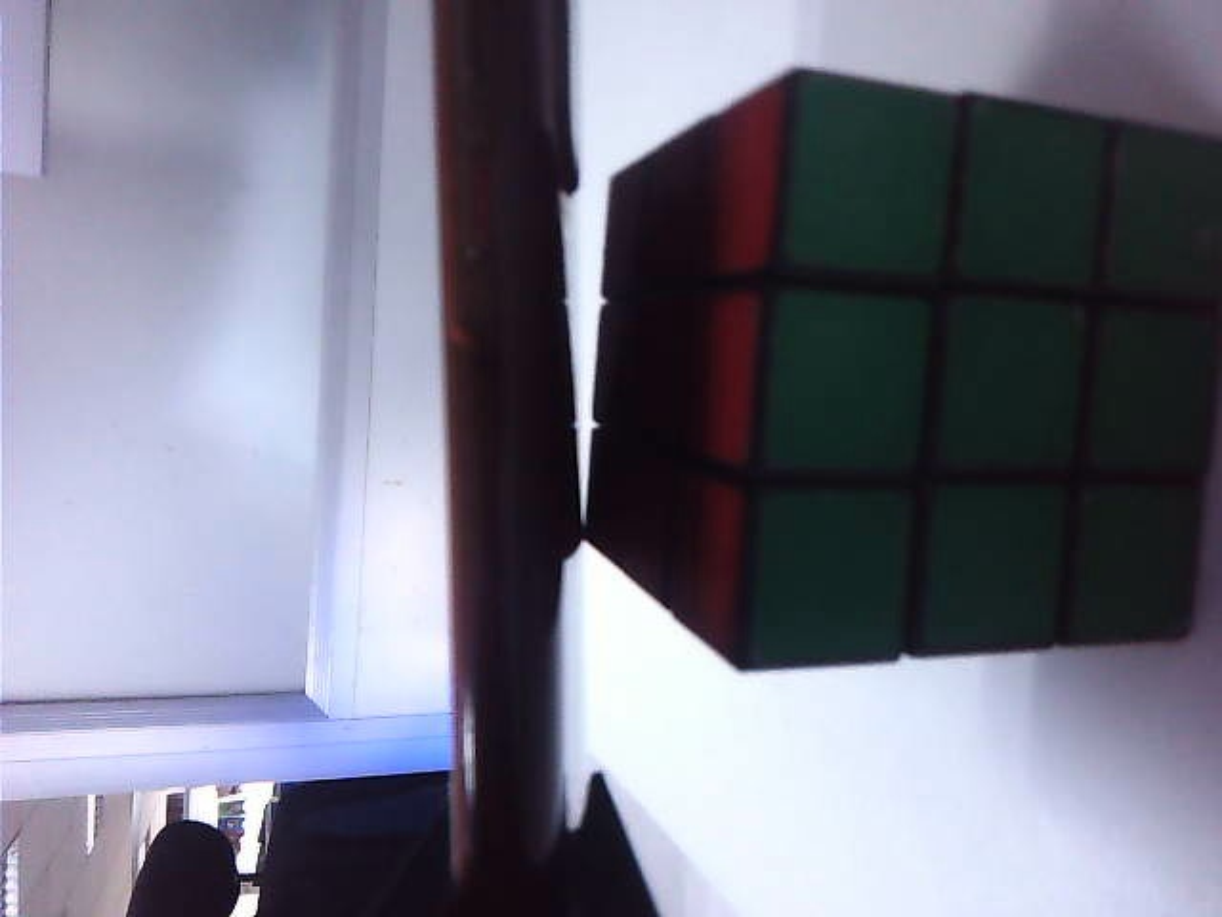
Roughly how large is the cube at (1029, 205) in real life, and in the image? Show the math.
Actual span ≈ 1.9 cm
Endpoints: (1024, 282), (1037, 106)
Span in pixels = √((1037 - 1024)² + (282 - 106)²) = 176 px
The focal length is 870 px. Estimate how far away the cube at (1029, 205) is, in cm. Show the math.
Distance from the camera = focal length · actual span / span in pixels = 870 · 1.9 / 176 = 9.4 cm
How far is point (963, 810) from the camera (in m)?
0.141
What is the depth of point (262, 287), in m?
0.621
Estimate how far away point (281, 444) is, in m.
0.634
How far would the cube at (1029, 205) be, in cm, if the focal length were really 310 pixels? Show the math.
Distance from the camera = focal length · actual span / span in pixels = 310 · 1.9 / 176 = 3.3 cm
